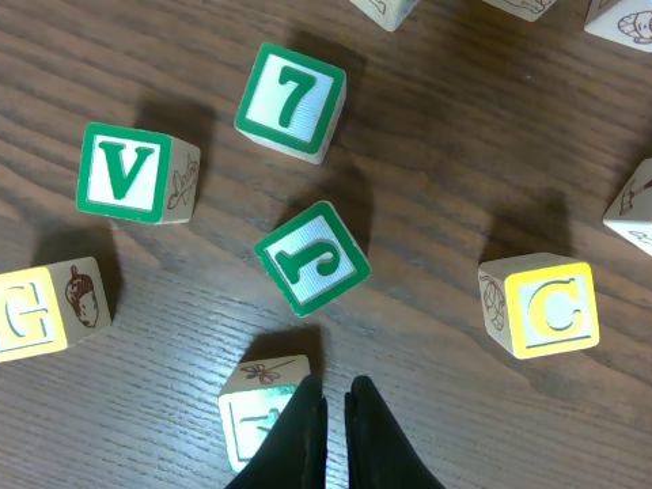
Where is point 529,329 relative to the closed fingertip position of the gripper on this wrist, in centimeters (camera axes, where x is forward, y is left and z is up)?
(5.3, -6.8, 0.5)

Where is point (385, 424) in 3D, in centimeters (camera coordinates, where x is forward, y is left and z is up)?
(7.0, -0.9, -2.9)

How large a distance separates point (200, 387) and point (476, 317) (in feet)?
0.388

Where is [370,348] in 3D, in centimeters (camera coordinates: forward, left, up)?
(18.1, -1.8, -4.3)

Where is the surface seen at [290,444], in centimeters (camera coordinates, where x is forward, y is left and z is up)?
(6.5, 0.5, -2.9)

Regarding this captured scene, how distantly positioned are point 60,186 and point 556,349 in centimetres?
19.9

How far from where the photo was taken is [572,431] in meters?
0.181

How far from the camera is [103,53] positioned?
176 millimetres

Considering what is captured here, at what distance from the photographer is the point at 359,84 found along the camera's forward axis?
0.568ft

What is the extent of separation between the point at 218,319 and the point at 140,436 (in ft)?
0.203

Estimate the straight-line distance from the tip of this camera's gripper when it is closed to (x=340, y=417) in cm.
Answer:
9.8

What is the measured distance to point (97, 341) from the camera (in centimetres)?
18.6

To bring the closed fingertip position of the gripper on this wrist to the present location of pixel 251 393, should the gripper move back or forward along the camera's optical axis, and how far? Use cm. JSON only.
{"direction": "forward", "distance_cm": 5.9}

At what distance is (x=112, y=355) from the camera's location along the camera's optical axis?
186 millimetres

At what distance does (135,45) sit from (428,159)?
0.410 feet

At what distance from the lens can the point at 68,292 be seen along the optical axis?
0.160 metres

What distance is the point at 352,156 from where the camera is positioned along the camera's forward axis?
17.5 centimetres

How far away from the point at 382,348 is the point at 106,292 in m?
0.116

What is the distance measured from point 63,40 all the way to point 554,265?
20.5 centimetres

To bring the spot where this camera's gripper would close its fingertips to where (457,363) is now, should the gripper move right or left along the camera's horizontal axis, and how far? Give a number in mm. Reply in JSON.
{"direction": "right", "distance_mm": 53}

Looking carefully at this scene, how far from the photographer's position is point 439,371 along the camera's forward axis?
181mm

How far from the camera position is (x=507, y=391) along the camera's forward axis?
181 mm
